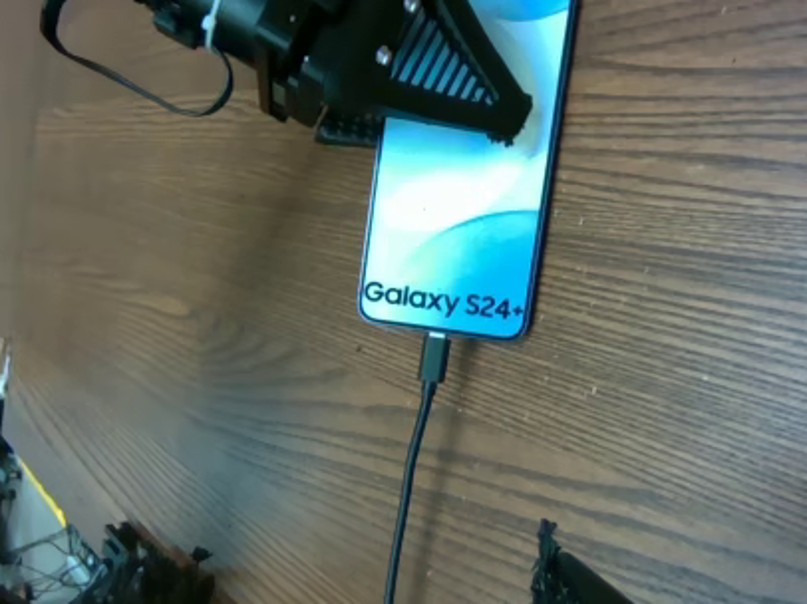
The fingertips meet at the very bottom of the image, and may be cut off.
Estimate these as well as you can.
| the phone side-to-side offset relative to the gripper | right: 42 mm |
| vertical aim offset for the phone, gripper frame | up: 14 mm |
